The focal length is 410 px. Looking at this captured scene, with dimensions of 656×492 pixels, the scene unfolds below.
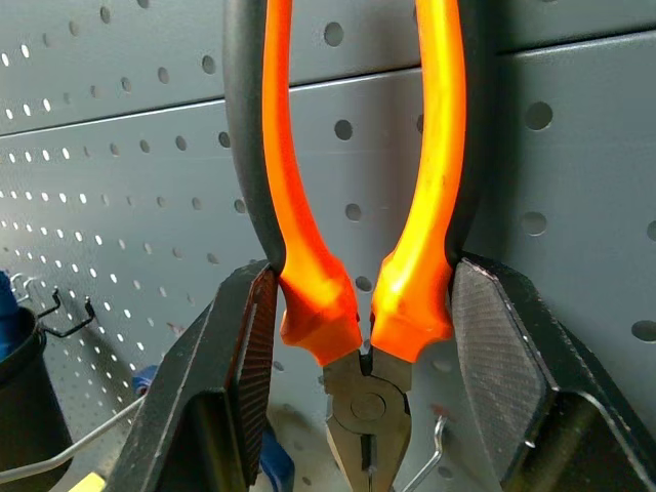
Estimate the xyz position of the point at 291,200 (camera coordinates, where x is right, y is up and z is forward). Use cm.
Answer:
(-0.6, 0.9, 8.1)

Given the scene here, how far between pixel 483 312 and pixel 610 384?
23mm

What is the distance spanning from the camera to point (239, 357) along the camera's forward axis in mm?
65

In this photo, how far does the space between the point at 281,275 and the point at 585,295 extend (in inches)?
3.30

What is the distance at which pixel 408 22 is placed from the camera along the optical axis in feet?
0.337

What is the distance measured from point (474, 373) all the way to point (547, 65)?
0.070 m

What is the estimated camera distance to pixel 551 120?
0.095 meters

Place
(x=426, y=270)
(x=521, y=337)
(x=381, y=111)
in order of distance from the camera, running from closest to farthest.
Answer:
(x=521, y=337) < (x=426, y=270) < (x=381, y=111)

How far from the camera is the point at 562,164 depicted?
0.098 m

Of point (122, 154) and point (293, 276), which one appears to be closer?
point (293, 276)

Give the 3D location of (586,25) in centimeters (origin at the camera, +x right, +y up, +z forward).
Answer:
(5.7, 4.7, 8.5)

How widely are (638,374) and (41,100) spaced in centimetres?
28.0

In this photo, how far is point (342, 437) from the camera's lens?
10.5 cm

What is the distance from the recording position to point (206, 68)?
147 mm

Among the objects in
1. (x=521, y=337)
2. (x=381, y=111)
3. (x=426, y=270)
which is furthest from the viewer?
(x=381, y=111)

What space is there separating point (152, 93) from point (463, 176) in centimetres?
14.1

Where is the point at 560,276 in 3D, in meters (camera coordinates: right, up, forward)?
(0.066, -0.009, 0.110)

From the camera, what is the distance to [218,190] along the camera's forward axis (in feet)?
0.547

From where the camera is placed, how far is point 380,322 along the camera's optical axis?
3.55 inches

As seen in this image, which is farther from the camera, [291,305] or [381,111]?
[381,111]

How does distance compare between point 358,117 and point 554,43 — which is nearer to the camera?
point 554,43

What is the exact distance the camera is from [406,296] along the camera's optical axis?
0.087 metres

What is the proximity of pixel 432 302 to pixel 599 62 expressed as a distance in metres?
0.063
